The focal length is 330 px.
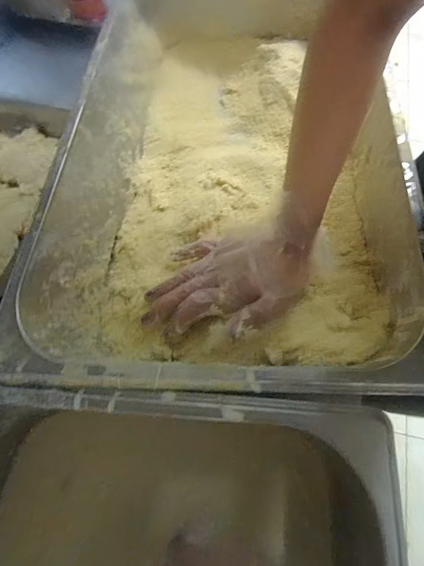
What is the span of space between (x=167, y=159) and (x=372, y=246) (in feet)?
0.966

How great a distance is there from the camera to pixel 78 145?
32.2 cm

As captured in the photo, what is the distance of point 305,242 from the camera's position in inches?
11.56

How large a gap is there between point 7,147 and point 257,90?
35.9 centimetres

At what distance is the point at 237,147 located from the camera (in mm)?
444

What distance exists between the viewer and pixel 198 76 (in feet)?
1.585

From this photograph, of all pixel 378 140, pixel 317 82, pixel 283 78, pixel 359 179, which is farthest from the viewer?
pixel 283 78

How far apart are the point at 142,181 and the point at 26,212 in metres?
0.146

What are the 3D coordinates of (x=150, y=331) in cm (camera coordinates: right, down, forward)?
(-5.7, 4.4, 34.7)

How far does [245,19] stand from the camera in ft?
1.466

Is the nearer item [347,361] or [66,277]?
[347,361]

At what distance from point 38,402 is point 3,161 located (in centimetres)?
37.0

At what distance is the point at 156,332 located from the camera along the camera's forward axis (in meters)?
0.342

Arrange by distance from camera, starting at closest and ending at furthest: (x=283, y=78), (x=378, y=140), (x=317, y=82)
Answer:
1. (x=317, y=82)
2. (x=378, y=140)
3. (x=283, y=78)

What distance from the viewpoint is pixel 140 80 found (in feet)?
1.397

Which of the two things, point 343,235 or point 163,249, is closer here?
point 343,235

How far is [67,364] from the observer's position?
0.249 metres

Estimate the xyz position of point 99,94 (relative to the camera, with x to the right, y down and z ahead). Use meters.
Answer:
(-0.118, -0.202, 0.342)

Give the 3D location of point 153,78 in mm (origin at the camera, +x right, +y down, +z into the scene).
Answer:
(-85, -297, 451)

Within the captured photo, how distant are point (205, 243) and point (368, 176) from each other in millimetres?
191

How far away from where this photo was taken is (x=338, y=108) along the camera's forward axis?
24.9cm

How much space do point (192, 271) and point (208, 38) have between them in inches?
15.40

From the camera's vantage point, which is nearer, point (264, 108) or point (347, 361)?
point (347, 361)
